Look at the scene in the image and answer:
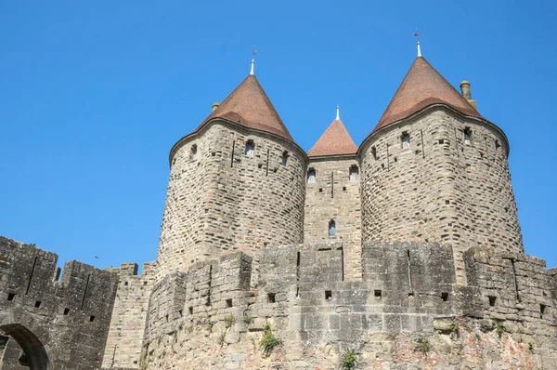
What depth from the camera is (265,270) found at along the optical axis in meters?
9.43

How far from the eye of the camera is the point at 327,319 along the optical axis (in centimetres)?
874

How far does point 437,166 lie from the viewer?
18.0 m

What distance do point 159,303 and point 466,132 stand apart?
1249 cm

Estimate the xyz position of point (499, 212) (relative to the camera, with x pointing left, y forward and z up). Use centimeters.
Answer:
(-673, 1794, -83)

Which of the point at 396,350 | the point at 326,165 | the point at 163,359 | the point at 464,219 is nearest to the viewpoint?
the point at 396,350

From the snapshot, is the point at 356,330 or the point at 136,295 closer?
the point at 356,330

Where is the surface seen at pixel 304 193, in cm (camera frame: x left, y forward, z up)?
(-98, 2192, -33)

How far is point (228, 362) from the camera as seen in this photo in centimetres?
894

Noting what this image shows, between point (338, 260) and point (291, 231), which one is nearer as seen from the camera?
point (338, 260)

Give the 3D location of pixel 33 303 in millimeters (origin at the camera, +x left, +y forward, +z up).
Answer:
(6589, 15891, -3188)

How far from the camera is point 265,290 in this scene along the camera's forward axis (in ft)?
30.3

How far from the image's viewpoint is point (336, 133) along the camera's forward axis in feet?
87.6

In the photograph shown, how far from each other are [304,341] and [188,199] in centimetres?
1159

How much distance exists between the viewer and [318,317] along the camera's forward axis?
8.79 metres

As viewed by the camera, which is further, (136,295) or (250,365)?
(136,295)

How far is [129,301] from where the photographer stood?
19062 millimetres

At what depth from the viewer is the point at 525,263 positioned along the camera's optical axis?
9344 mm

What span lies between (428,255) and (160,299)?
4.85 metres

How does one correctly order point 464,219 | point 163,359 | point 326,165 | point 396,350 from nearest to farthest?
point 396,350, point 163,359, point 464,219, point 326,165

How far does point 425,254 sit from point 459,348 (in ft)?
4.89

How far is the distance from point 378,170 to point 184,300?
11.3 meters

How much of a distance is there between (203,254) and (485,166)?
30.2 feet
